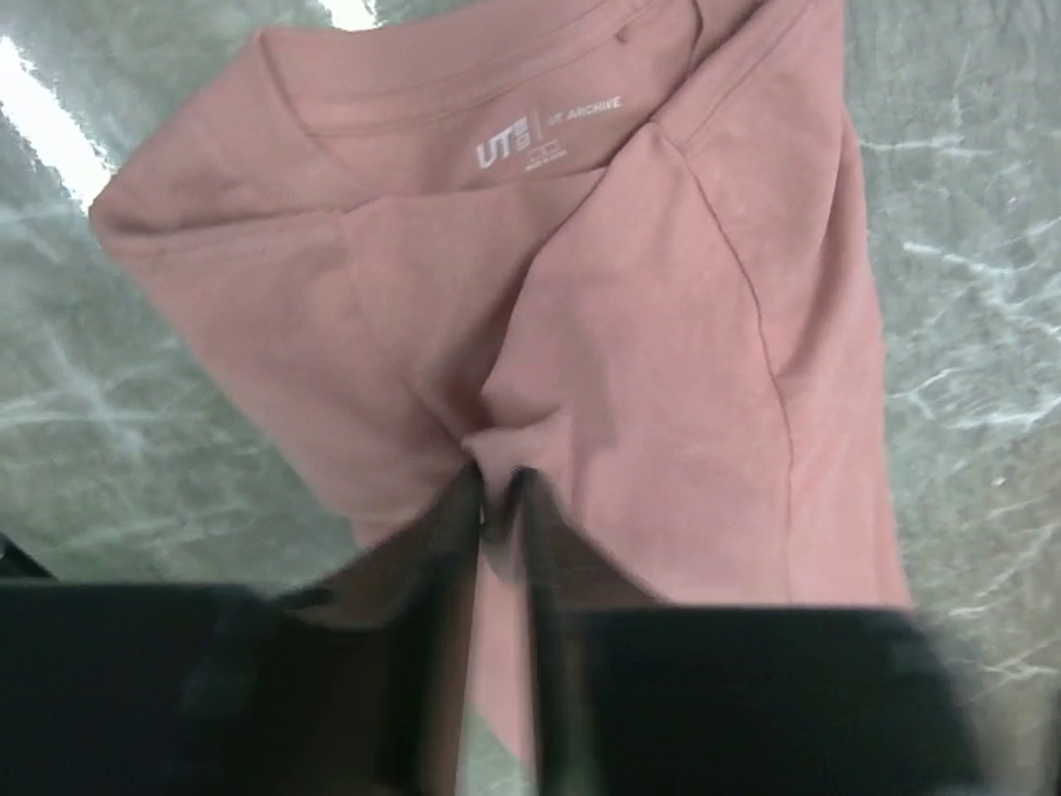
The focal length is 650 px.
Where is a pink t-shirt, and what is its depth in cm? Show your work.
Pixel: (551, 236)
Endpoints: (153, 303), (876, 303)
Span in pixels = 876 − 153 = 723 px
Actual span ≈ 26.6 cm
Depth = focal length × actual span / span in pixels = 650 × 26.6 / 723 = 23.9 cm
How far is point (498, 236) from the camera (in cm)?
22.0
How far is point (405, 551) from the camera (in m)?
0.093
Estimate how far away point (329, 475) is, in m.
0.224
